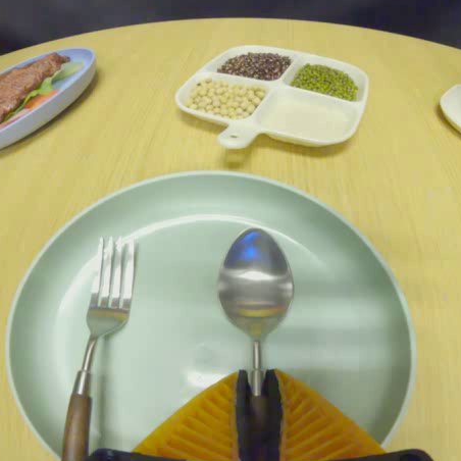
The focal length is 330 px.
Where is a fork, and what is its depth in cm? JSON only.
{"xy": [113, 279], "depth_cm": 16.3}
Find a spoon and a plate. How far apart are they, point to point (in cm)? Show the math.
Spoon: at (254, 285), depth ~ 16.1 cm
Plate: at (340, 346), depth ~ 15.2 cm
Offset across the image ~ 5.5 cm
Depth offset = 16.1 - 15.2 = 0.9 cm
Straight-line distance = sqrt(offset across the image**2 + depth offset**2) = sqrt(5.5**2 + 0.9**2) = 5.6 cm
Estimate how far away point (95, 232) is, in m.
0.167
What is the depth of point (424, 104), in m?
0.302
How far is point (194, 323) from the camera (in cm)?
15.7
